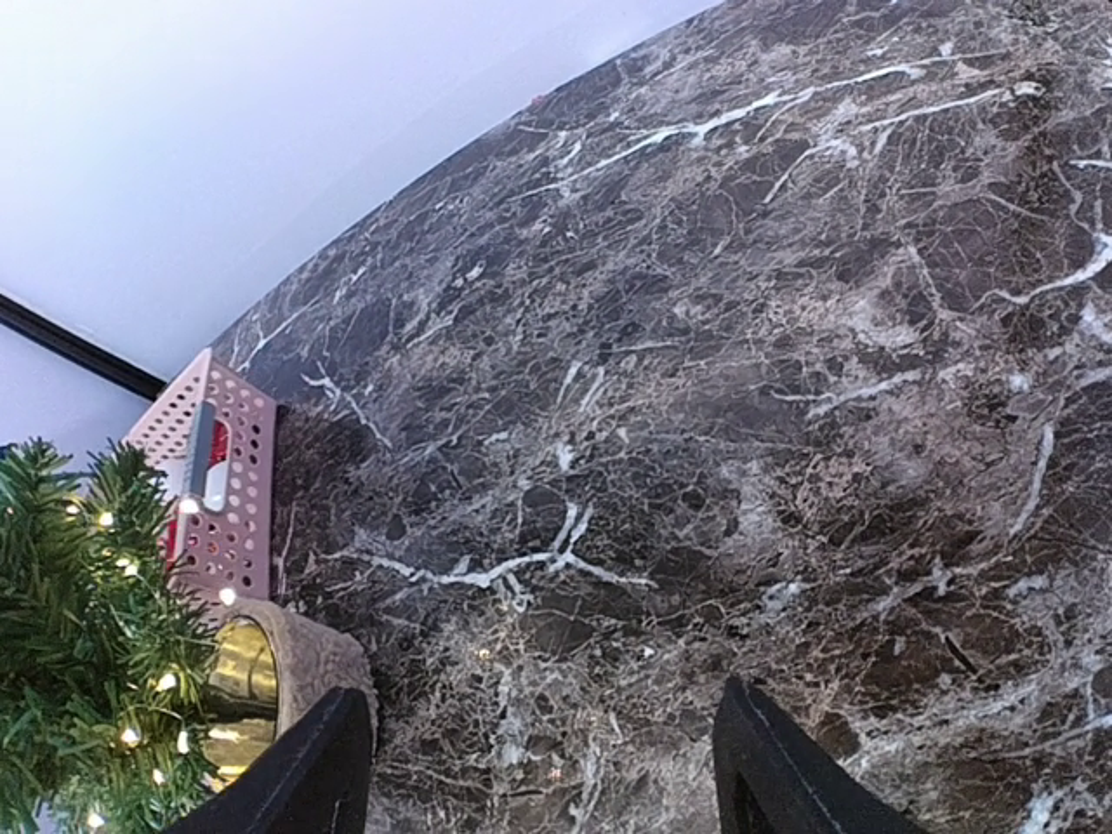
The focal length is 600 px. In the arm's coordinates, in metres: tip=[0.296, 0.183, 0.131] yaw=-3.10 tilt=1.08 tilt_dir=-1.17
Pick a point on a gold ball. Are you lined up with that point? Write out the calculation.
Gold ball: pixel (244, 681)
Spot straight below the gripper: (740, 714)
Offset right in the picture ≈ -0.232 m
Offset up in the picture ≈ 0.012 m
Picture right, in the arm's axes = (cos(yaw), sin(yaw)) = (cos(-3.10), sin(-3.10)) = (-0.999, -0.042)
Picture up, in the arm's axes = (-sin(yaw), cos(yaw)) = (0.042, -0.999)
Move = offset right × picture right + offset up × picture up = -0.232 × (-0.999, -0.042) + 0.012 × (0.042, -0.999) = (0.232, -0.002) m
Goal = tip + move = (0.296, 0.183) + (0.232, -0.002) = (0.528, 0.181) m
Length of the move = √(0.232² + (-0.002)²) = 0.232 m
Lined up (within 0.02 m)? 0.232 ≥ 0.02, so no
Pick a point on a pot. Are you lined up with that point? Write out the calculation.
Pot: pixel (317, 661)
Spot straight below the gripper: (740, 714)
Offset right in the picture ≈ -0.183 m
Offset up in the picture ≈ 0.026 m
Picture right, in the arm's axes = (cos(yaw), sin(yaw)) = (cos(-3.10), sin(-3.10)) = (-0.999, -0.042)
Picture up, in the arm's axes = (-sin(yaw), cos(yaw)) = (0.042, -0.999)
Move = offset right × picture right + offset up × picture up = -0.183 × (-0.999, -0.042) + 0.026 × (0.042, -0.999) = (0.184, -0.018) m
Goal = tip + move = (0.296, 0.183) + (0.184, -0.018) = (0.480, 0.165) m
Length of the move = √(0.184² + (-0.018)²) = 0.185 m
Lined up (within 0.02 m)? 0.185 ≥ 0.02, so no
